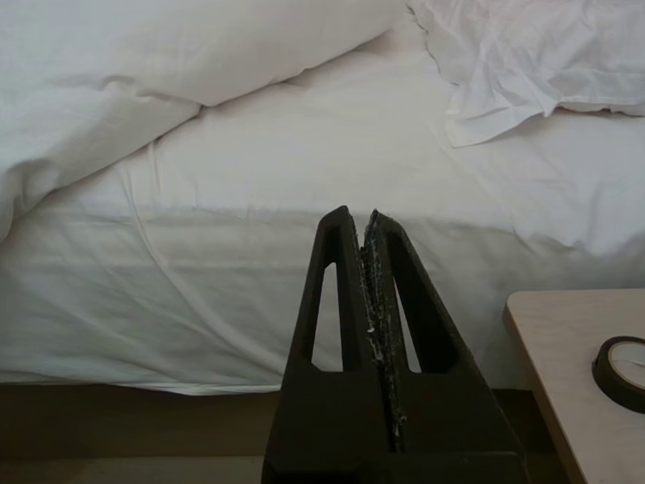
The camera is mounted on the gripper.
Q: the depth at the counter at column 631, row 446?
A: Roughly 30.4 centimetres.
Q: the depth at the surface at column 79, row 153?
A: Roughly 43.1 centimetres.
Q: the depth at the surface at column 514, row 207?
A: Roughly 42.9 centimetres.
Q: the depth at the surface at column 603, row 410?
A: Roughly 32.5 centimetres.
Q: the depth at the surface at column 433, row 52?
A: Roughly 70.0 centimetres.
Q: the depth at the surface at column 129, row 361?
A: Roughly 52.4 centimetres.
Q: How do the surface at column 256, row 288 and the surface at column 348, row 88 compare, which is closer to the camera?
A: The surface at column 256, row 288 is in front.
